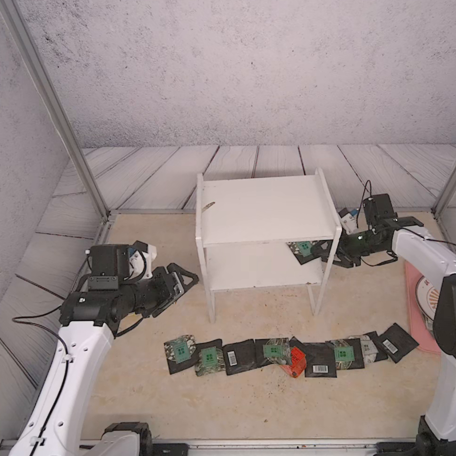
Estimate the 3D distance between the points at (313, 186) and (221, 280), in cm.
31.6
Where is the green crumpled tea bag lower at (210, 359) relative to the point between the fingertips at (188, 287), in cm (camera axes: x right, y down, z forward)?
3.2, 20.1, 12.4
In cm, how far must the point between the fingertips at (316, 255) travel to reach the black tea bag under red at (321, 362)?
26.9
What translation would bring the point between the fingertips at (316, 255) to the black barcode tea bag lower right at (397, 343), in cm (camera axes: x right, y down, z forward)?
20.3, 22.5, -2.9
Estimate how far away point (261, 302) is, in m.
1.008
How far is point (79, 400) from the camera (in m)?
0.443
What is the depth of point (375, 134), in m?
1.059
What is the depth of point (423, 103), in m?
0.983
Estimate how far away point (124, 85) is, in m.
0.940
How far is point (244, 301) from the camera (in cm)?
100.8
